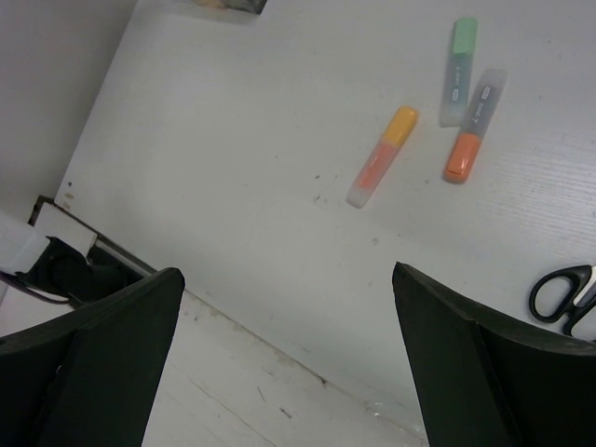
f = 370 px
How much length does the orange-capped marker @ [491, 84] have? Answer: 5.0 inches.
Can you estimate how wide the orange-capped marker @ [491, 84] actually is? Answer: 0.9 inches.
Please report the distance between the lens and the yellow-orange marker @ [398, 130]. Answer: 15.6 inches.
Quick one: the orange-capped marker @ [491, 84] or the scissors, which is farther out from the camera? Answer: The orange-capped marker.
